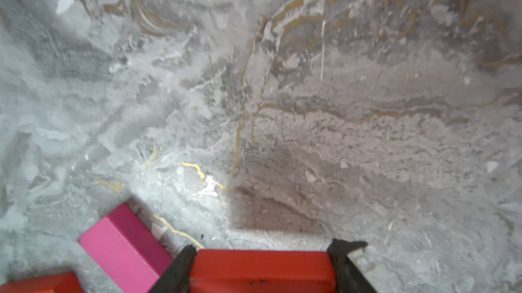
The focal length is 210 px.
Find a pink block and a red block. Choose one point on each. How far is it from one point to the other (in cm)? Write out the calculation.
Pink block: pixel (119, 242), depth ≈ 11.8 cm
Red block: pixel (250, 288), depth ≈ 8.0 cm
Offset across the image ≈ 7.7 cm
Depth offset = 11.8 − 8.0 = 3.8 cm
Total distance = √(offset across the image² + depth offset²) = √(7.7² + 3.8²) = 8.6 cm
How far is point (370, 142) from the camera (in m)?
0.11
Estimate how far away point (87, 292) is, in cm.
14.8
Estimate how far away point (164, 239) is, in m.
0.13
